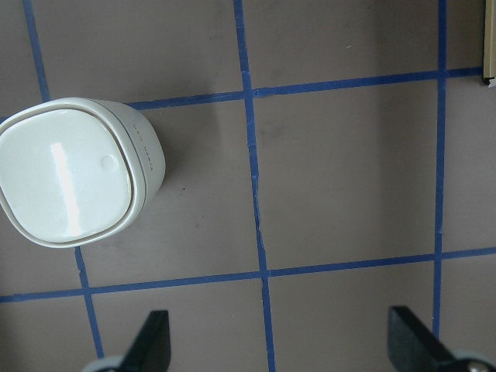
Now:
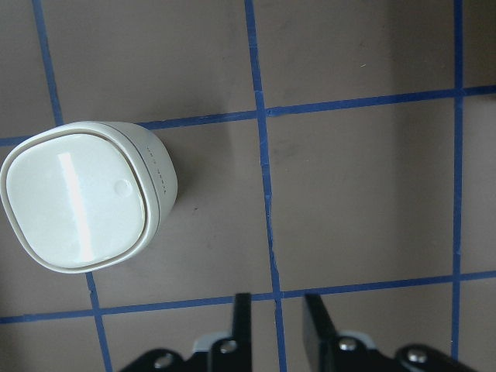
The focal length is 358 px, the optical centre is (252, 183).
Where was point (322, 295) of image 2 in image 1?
[309, 273]
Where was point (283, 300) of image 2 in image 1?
[270, 278]
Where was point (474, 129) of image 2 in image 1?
[456, 111]
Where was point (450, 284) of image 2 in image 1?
[432, 262]
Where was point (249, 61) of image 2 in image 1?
[236, 42]
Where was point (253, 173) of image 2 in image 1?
[240, 153]
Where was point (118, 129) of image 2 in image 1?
[105, 106]
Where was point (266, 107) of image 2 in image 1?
[253, 88]
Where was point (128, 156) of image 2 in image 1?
[114, 132]
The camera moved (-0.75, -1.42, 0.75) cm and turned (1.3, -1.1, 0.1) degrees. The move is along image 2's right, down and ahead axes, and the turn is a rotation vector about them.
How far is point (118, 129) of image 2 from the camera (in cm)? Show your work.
In image 1: (105, 106)
Lens distortion: small
Corrected for the turn = (105, 106) rotated by (-1.3, 1.1, -0.1) degrees = (113, 115)
Disparity in y = 115 - 129 = -14 px
Pixels from centre = 115 - 183 = -68 px
Depth = (focal length * move down - pixels from centre * move ahead) / disparity = (358 * (-1.42) - (-68) * 0.75) / (-14) = (-508.36 - (-51)) / (-14) = -457.36 / (-14) = 32.7 cm
